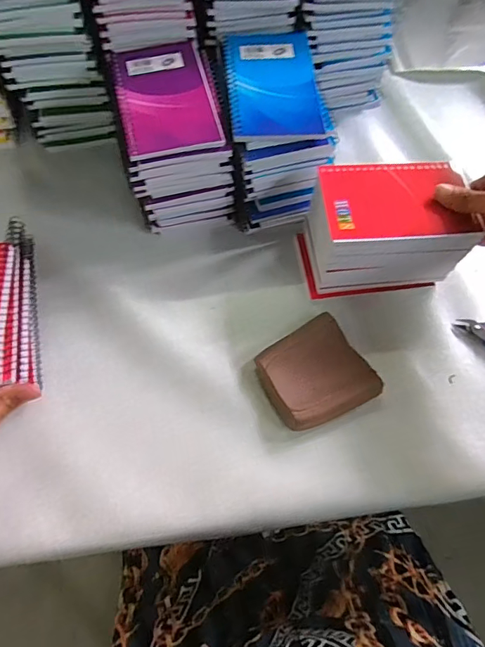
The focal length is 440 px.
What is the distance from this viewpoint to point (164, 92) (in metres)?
0.397

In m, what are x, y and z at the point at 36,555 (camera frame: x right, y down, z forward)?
(-0.159, 0.179, 0.337)

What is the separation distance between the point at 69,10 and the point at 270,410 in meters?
0.397

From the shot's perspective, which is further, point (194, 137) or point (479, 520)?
point (479, 520)

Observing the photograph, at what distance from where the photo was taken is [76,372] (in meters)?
0.400

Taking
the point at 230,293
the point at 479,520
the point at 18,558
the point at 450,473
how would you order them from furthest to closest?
1. the point at 479,520
2. the point at 230,293
3. the point at 450,473
4. the point at 18,558

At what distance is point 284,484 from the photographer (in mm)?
361

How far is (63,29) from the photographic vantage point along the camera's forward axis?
0.401 m

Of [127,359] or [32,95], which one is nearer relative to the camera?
[127,359]

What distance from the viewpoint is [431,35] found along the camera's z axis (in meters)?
0.812

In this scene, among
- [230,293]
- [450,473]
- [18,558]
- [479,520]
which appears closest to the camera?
[18,558]

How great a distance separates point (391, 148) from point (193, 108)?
0.863 ft

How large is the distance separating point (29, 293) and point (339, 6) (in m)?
0.413

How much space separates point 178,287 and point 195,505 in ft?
0.672

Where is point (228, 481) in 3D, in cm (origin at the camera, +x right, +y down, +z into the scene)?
(-1.1, 13.0, 36.1)

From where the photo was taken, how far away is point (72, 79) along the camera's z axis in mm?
456

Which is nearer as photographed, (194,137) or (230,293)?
(194,137)

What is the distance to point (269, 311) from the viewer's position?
434mm

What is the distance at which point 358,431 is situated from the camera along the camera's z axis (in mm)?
389

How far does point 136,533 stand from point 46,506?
7.6cm

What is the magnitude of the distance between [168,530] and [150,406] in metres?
0.102

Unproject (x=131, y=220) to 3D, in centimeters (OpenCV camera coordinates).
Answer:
(-11.9, -11.0, 46.7)

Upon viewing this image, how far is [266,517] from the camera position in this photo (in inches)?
13.94
